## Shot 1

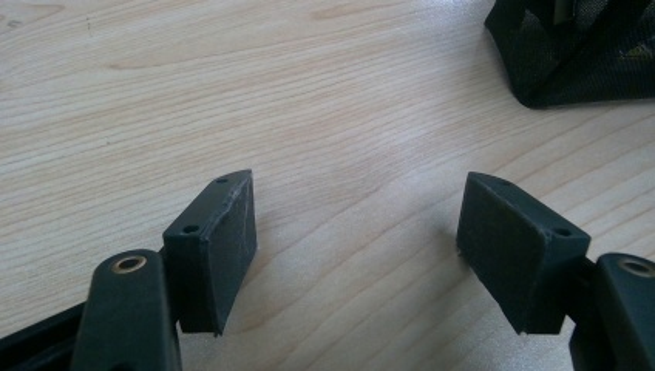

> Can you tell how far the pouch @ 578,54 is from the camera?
0.108 m
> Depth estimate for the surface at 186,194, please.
0.113 m
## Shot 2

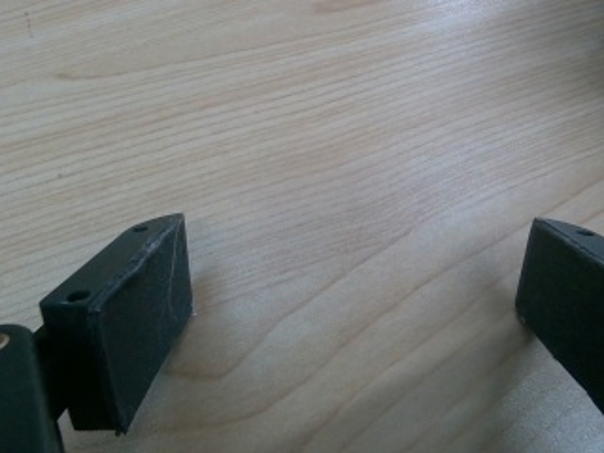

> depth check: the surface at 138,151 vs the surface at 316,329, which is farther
the surface at 138,151
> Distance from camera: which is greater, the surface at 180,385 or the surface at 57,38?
the surface at 57,38
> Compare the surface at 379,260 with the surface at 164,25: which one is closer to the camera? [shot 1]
the surface at 379,260
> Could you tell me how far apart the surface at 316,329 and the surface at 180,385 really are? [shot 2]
0.033 m
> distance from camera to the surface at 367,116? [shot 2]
0.125 m
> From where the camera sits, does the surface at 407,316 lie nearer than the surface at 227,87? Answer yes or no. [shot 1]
yes
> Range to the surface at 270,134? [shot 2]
0.123 m
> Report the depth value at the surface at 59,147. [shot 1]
0.121 m
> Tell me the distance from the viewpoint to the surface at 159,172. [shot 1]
0.116 m
